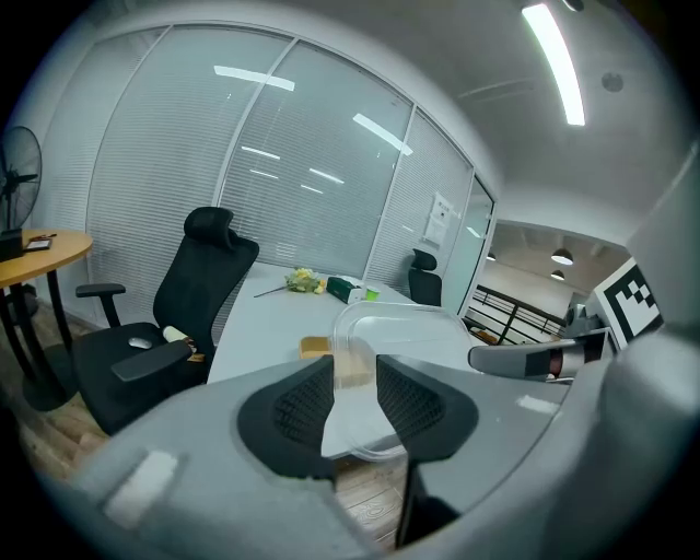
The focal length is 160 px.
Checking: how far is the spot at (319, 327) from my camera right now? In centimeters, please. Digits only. 46.7
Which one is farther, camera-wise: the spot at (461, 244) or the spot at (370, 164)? spot at (461, 244)
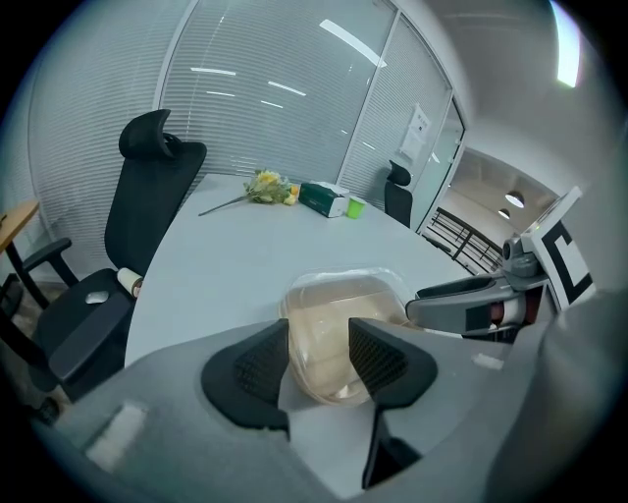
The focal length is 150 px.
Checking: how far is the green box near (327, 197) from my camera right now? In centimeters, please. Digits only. 46.8
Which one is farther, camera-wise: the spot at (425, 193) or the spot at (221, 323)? spot at (425, 193)
